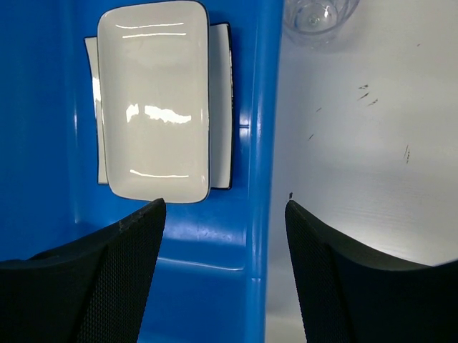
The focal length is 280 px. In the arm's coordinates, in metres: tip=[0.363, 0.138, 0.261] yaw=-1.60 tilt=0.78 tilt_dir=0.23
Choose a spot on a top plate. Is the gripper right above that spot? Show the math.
Top plate: at (153, 44)
Going straight down, the gripper lands at: (258, 177)
Error right in the image ≈ -0.151 m
Error up in the image ≈ 0.150 m
Image right, in the arm's axes = (cos(yaw), sin(yaw)) = (cos(-1.60), sin(-1.60)) = (-0.029, -1.000)
Image up, in the arm's axes = (-sin(yaw), cos(yaw)) = (1.000, -0.029)
Move = error right × image right + error up × image up = -0.151 × (-0.029, -1.000) + 0.150 × (1.000, -0.029) = (0.154, 0.147) m
Goal = tip + move = (0.363, 0.138) + (0.154, 0.147) = (0.517, 0.285) m
Distance to move = √(0.154² + 0.147²) = 0.213 m
Lined up (within 0.02 m)? 0.213 ≥ 0.02, so no
